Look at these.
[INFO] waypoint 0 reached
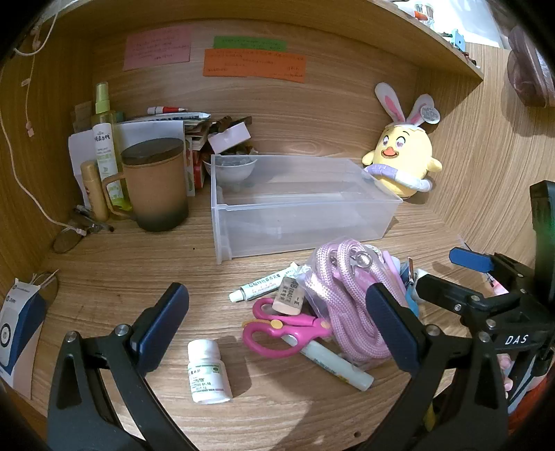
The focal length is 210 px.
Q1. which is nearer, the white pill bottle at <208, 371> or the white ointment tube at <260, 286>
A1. The white pill bottle

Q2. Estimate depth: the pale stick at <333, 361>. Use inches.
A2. 5.7 inches

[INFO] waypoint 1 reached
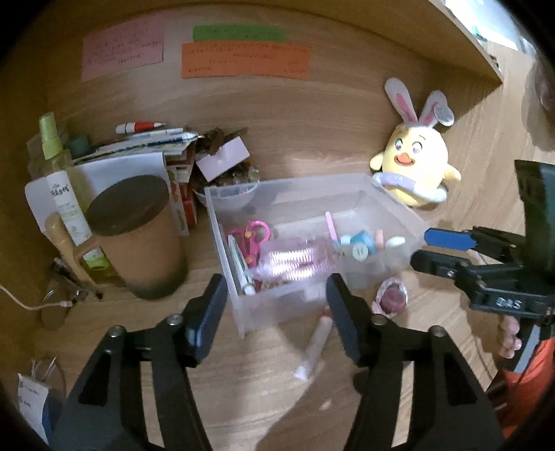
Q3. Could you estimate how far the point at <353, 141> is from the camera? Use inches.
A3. 16.3 inches

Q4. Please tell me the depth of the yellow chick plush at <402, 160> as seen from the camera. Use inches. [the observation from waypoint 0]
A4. 14.9 inches

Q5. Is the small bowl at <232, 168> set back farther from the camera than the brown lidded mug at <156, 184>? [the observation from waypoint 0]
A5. Yes

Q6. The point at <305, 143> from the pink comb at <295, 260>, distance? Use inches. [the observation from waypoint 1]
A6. 11.4 inches

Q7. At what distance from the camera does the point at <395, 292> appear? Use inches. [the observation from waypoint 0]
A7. 6.9 inches

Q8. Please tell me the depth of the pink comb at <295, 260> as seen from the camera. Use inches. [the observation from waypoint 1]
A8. 6.5 inches

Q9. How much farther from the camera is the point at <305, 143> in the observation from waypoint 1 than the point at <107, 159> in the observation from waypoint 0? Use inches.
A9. 6.5 inches

